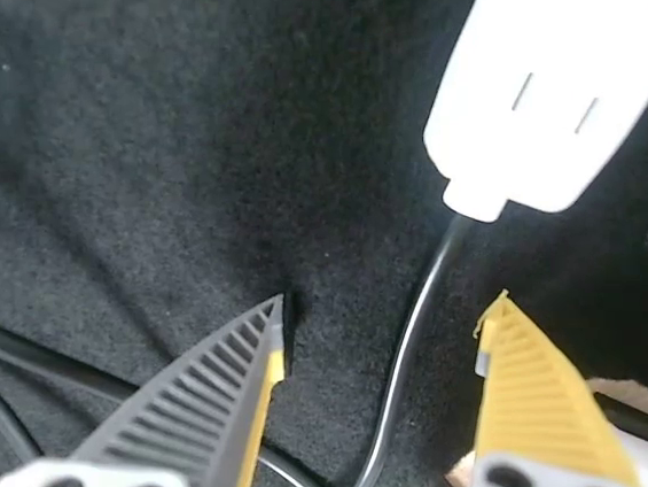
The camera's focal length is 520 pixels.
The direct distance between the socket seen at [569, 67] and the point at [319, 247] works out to six centimetres.
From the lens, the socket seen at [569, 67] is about eight centimetres away.
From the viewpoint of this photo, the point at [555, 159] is nine centimetres away.
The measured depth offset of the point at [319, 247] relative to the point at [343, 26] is two centimetres.
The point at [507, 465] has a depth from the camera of eight centimetres.
